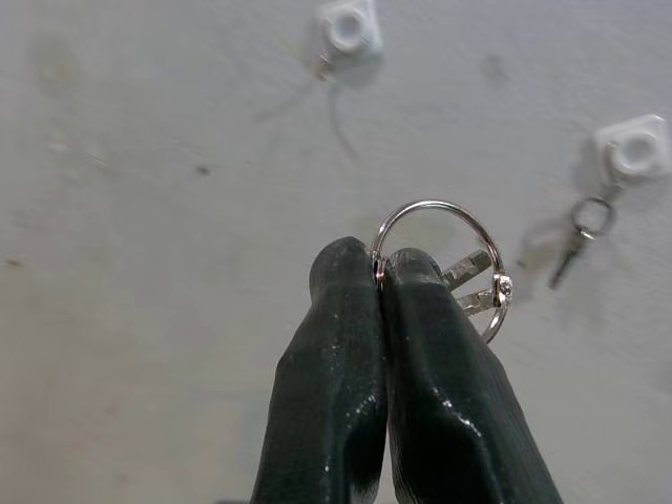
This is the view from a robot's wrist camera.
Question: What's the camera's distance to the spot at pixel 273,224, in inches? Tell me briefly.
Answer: The camera is separated from the spot at pixel 273,224 by 15.1 in.

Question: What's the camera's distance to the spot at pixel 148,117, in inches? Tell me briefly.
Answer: The camera is separated from the spot at pixel 148,117 by 15.3 in.

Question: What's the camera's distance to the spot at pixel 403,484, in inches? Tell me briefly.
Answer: The camera is separated from the spot at pixel 403,484 by 2.5 in.

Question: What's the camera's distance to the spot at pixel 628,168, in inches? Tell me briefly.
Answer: The camera is separated from the spot at pixel 628,168 by 12.0 in.

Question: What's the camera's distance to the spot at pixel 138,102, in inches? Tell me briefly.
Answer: The camera is separated from the spot at pixel 138,102 by 15.3 in.

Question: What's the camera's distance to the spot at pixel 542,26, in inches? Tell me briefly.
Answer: The camera is separated from the spot at pixel 542,26 by 11.9 in.

